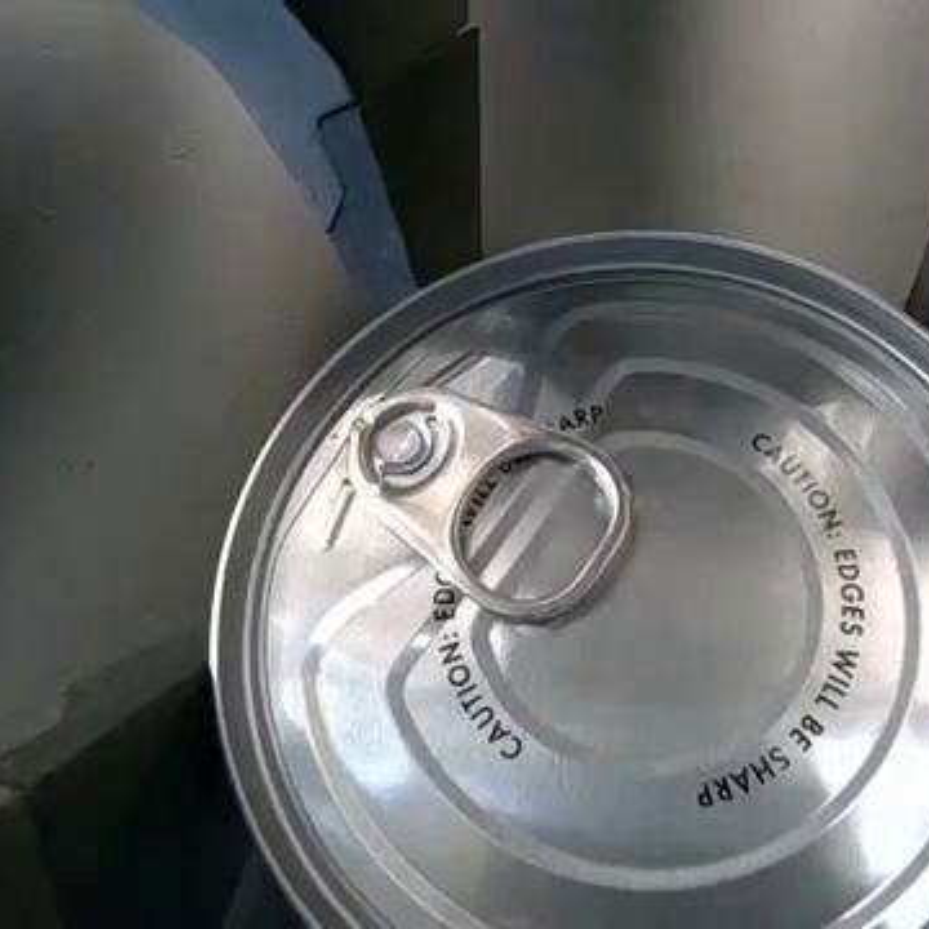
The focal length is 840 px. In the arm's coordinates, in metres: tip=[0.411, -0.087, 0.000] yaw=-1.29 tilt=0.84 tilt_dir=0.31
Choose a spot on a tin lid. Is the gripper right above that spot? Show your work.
Tin lid: at (749, 721)
Spot straight below the gripper: (636, 619)
Error right in the picture ≈ 0.009 m
Error up in the picture ≈ -0.019 m
Picture right, in the arm's axes = (cos(yaw), sin(yaw)) = (cos(-1.29), sin(-1.29)) = (0.277, -0.961)
Picture up, in the arm's axes = (-sin(yaw), cos(yaw)) = (0.961, 0.277)
Move = error right × picture right + error up × picture up = 0.009 × (0.277, -0.961) + (-0.019) × (0.961, 0.277) = (-0.016, -0.014) m
Goal = tip + move = (0.411, -0.087) + (-0.016, -0.014) = (0.395, -0.101) m
Distance to move = √((-0.016)² + (-0.014)²) = 0.021 m
Lined up (within 0.02 m)? 0.021 ≥ 0.02, so no
